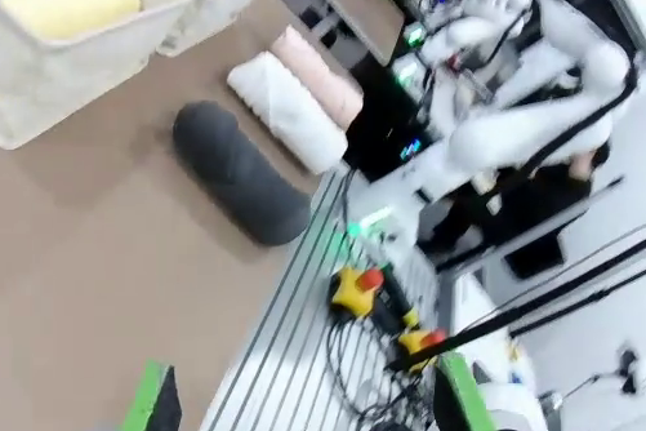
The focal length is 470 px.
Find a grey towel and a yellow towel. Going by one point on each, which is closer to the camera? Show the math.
Grey towel: pixel (236, 176), depth: about 54.6 cm
Yellow towel: pixel (68, 8), depth: about 42.6 cm
Comparison: 42.6 < 54.6
Closer to the camera: yellow towel
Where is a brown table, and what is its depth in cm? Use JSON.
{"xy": [4, 272], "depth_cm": 34.1}
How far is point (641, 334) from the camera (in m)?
2.06
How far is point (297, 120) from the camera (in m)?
0.70
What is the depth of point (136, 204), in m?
0.48
